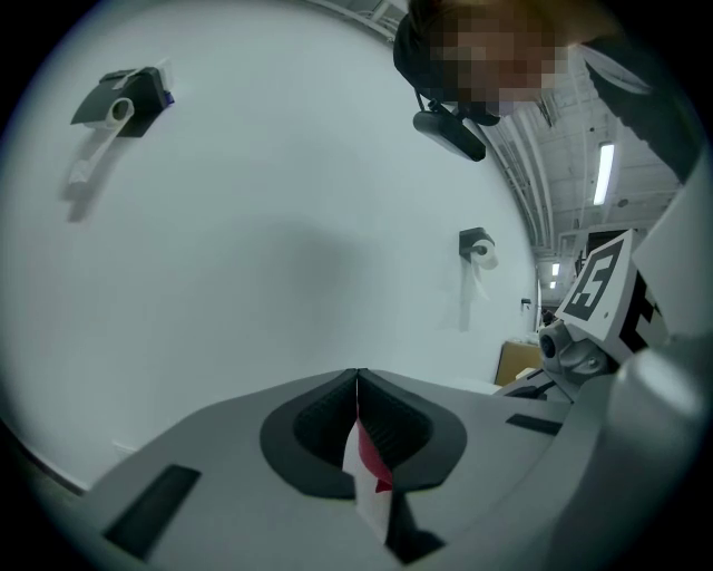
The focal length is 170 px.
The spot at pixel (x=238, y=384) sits 22.8 cm from the camera.
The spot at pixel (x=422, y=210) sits 47.1 cm from the camera.
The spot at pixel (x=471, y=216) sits 67.1 cm from the camera.
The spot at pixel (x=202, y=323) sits 20.6 cm from the camera.
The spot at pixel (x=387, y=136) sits 41.4 cm from the camera.
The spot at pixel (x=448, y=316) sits 52.5 cm from the camera.
